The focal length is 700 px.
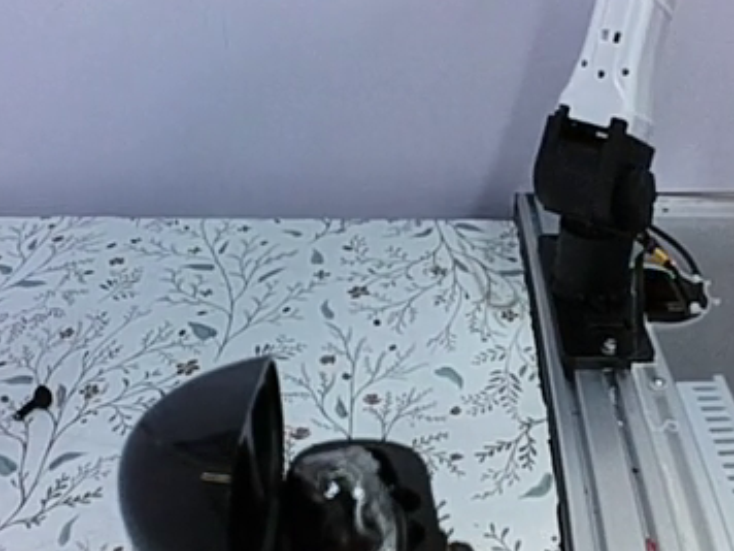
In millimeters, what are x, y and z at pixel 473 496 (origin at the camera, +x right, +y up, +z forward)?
(61, -128, 390)

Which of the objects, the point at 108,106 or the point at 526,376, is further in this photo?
the point at 108,106

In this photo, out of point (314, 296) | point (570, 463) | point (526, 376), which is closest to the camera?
point (570, 463)

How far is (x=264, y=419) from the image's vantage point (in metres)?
0.087

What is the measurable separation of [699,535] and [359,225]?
1.502 ft

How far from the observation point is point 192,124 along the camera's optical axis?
0.757m

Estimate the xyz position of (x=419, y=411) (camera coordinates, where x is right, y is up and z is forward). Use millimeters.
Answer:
(35, -90, 458)

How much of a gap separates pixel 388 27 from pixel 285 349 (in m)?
0.352

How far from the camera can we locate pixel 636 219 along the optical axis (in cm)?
47.4

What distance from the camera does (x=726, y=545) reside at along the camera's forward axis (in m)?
0.333

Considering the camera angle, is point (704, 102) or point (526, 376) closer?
point (526, 376)

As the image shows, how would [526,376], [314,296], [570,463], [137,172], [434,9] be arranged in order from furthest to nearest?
[137,172]
[434,9]
[314,296]
[526,376]
[570,463]

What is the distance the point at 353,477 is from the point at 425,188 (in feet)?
2.295

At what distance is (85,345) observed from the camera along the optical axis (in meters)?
0.536

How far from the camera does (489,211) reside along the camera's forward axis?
30.07 inches

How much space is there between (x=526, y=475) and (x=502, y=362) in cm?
11.4

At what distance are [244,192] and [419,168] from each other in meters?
0.201

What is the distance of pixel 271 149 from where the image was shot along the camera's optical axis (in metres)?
0.758

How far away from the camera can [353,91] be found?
71.7cm

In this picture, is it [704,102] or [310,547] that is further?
[704,102]

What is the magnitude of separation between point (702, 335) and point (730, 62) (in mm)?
328

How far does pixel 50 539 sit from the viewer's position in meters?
0.361

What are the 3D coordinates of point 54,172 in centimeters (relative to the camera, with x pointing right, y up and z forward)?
(-38.7, 12.3, 80.7)
